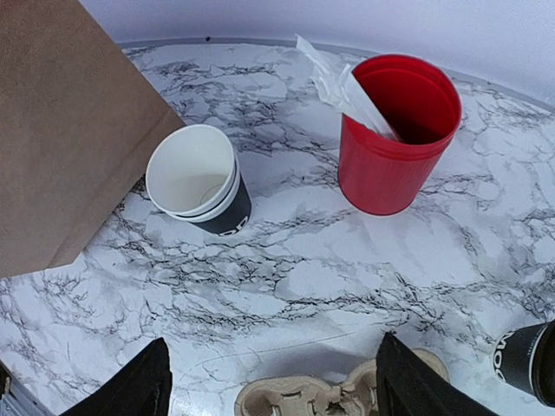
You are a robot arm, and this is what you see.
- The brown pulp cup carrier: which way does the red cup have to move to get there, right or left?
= left
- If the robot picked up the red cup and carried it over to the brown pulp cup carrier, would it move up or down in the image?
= down
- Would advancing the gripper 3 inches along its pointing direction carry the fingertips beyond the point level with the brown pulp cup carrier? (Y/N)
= N.
